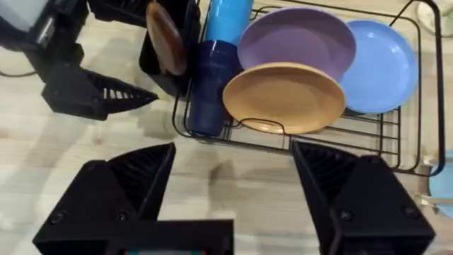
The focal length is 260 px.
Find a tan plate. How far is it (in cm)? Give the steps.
Pixel: (284, 93)
Endpoints: (223, 98), (344, 98)
Apparent size = 344 − 223 = 121 px
True size ≈ 17.0 cm
Depth = focal length × true size ÷ apparent size = 260 × 17.0 ÷ 121 = 36.5 cm
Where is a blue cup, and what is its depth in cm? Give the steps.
Pixel: (217, 66)
Endpoints: (203, 135), (223, 42)
Apparent size = √((223 − 203)² + (135 − 42)²) = 95 px
True size ≈ 15.1 cm
Depth = focal length × true size ÷ apparent size = 260 × 15.1 ÷ 95 = 41.3 cm
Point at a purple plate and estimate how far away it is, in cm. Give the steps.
Pixel: (301, 35)
Endpoints: (243, 34), (355, 48)
Apparent size = √((355 − 243)² + (48 − 34)²) = 113 px
True size ≈ 16.1 cm
Depth = focal length × true size ÷ apparent size = 260 × 16.1 ÷ 113 = 37.0 cm
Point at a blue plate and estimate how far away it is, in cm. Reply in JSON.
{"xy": [378, 83], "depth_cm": 46.8}
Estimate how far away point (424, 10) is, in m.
0.529
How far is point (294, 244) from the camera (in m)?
0.428
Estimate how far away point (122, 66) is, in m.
0.502
